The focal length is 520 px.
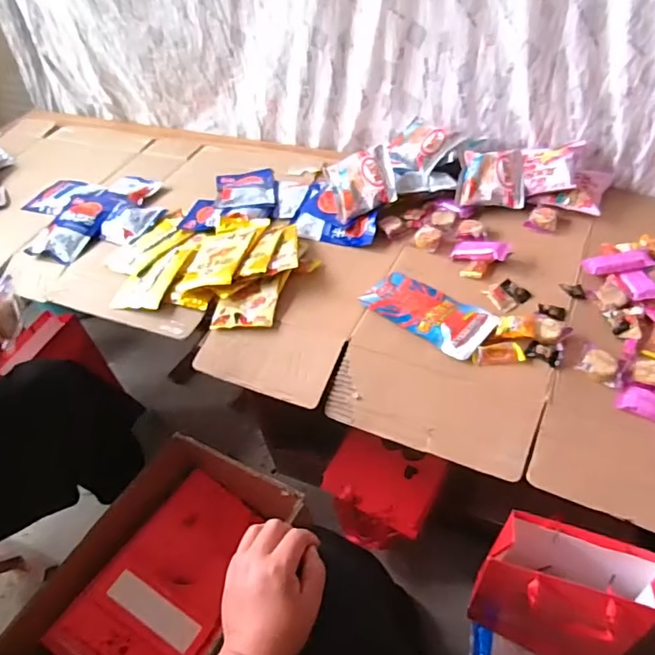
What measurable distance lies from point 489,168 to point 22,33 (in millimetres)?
1316

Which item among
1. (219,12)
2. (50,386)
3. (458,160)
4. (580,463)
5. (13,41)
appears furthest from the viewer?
(13,41)

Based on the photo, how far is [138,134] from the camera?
132.3cm

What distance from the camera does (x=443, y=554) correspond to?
0.951 m

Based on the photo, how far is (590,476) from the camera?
0.603 metres

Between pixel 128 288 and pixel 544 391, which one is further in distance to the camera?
pixel 128 288

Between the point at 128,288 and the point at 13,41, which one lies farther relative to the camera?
the point at 13,41

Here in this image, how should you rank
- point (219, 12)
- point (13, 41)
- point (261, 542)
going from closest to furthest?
point (261, 542) → point (219, 12) → point (13, 41)

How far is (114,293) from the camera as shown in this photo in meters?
0.909

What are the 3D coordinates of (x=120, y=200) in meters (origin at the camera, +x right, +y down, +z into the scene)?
(-0.429, -0.263, 1.086)

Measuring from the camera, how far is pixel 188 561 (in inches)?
34.82

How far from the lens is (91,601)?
798 mm

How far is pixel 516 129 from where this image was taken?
3.144 ft

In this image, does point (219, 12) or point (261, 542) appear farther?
point (219, 12)

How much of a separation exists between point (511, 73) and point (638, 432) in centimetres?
63.4

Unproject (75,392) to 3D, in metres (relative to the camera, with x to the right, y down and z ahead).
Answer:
(-0.413, 0.106, 0.859)

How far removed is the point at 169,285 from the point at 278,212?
0.252 meters

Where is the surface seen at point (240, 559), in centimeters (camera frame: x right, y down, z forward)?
(-8.6, 23.0, 51.5)

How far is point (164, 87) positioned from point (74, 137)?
30.2 cm

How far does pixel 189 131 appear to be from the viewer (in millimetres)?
1314

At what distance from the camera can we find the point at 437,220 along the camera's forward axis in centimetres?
90.6

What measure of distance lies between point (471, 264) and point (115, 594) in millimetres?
766

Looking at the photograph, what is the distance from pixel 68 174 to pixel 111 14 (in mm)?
361
